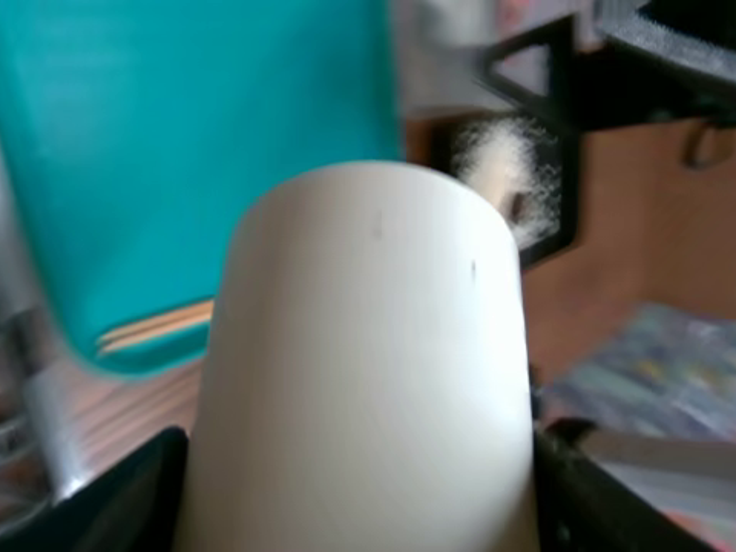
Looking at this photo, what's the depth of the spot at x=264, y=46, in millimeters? about 367 millimeters
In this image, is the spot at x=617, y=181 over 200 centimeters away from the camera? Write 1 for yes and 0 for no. 0
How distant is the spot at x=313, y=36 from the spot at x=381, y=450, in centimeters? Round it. about 39 centimeters
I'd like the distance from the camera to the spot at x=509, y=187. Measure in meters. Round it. about 0.61 meters
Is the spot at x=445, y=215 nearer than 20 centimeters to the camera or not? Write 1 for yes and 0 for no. 1
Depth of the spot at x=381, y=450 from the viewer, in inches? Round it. about 3 inches
